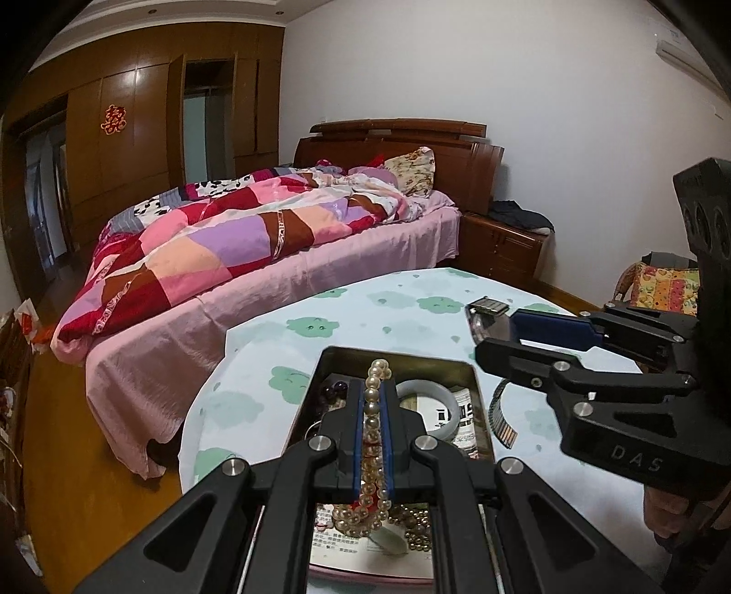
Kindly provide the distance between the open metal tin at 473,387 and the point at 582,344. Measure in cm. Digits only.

13.5

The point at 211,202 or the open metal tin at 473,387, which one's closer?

open metal tin at 473,387

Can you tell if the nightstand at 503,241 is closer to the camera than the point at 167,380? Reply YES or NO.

NO

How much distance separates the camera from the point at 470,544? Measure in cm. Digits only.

4.1

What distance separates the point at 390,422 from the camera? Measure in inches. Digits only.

3.6

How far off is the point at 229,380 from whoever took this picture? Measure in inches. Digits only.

10.5

